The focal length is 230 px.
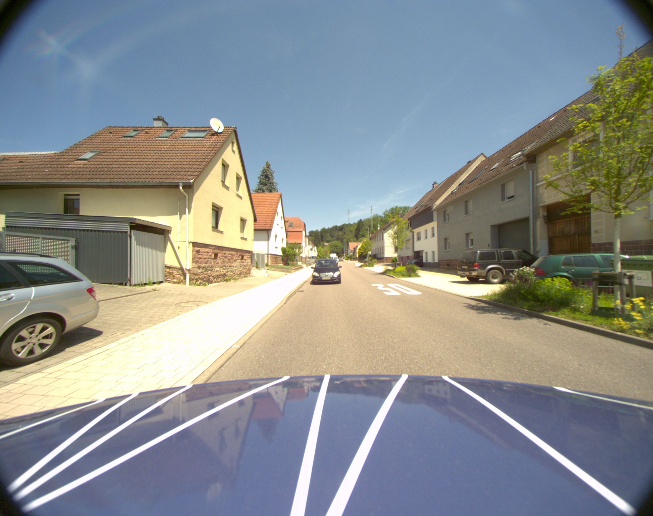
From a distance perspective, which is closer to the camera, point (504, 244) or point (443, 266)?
point (504, 244)

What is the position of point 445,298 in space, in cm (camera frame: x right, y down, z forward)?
(466, 149, 906)

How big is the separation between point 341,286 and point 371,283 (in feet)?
7.57

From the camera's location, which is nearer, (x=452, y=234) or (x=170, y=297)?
(x=170, y=297)

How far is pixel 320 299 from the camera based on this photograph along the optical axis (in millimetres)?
9590

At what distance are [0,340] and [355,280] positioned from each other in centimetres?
1585

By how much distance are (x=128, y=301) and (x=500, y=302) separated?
36.6 feet

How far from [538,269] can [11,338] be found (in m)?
13.1

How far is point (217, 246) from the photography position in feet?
40.6

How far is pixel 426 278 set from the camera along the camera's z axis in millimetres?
17035

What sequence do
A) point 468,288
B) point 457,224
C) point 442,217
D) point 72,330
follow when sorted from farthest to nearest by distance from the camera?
1. point 442,217
2. point 457,224
3. point 468,288
4. point 72,330

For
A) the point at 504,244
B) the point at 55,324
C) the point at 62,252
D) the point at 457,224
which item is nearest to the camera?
the point at 55,324

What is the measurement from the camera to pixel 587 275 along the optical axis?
769 centimetres

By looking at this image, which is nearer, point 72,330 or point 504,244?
point 72,330

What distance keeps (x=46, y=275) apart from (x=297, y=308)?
5620 mm

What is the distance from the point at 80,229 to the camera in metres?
8.24

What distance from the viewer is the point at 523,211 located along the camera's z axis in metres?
13.9

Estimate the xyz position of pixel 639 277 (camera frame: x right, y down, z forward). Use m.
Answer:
(8.37, 0.45, 6.16)

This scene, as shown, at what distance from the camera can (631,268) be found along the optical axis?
20.6ft

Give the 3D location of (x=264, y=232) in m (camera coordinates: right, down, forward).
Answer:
(-6.70, -2.92, 24.12)

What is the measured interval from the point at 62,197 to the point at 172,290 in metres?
7.08

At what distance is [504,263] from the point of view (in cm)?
1142

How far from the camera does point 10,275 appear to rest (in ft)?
9.75
